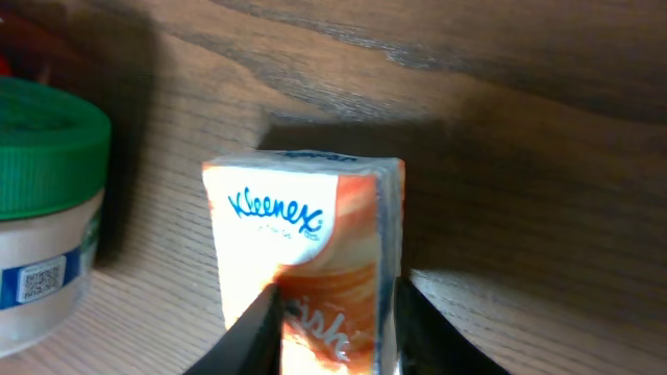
<question>depth of pixel (483, 84)
[centimetres] Reply in plain English.</question>
<answer>Close to 8.9 centimetres.</answer>
<question>I'd like the distance from the camera to pixel (180, 222). [centimetres] Reply in plain English.</question>
<answer>I'd estimate 13.6 centimetres.</answer>
<question>Say which is nearer to the lens: pixel (119, 174) or the Kleenex pack at (302, 234). Reply in plain English.</question>
<answer>The Kleenex pack at (302, 234) is closest.</answer>
<question>What distance separates pixel (470, 316) from the camera, in centimetres? Reply in plain English.</question>
<answer>Close to 10.4 centimetres.</answer>
<question>Estimate how far from the lens pixel (90, 272) is. [centimetres] Reply in plain English.</question>
<answer>Pixel (90, 272) sits about 14.0 centimetres away.</answer>
<question>how far away is pixel (638, 330) from the camera in this shot
[centimetres] Reply in plain English.</question>
<answer>It's 8.9 centimetres away.</answer>
<question>How far do you reckon pixel (470, 316) is from the Kleenex pack at (302, 234), in centimetres? Reply in plain English.</question>
<answer>Around 6.1 centimetres, point to point.</answer>
